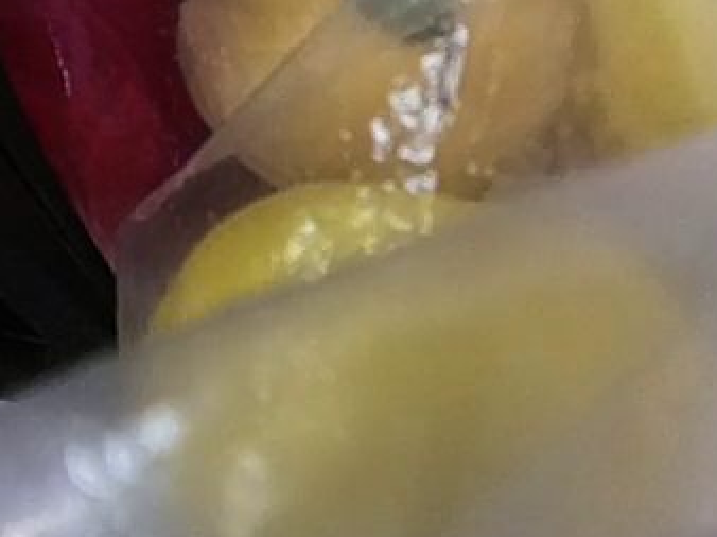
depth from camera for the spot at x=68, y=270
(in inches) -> 3.9 inches
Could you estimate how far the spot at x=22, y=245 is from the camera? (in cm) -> 9.2 centimetres
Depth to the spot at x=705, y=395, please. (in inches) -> 4.7 inches
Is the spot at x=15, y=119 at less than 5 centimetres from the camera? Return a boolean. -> False
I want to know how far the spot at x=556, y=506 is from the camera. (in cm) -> 11.9 centimetres
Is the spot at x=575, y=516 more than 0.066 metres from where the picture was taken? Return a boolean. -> True
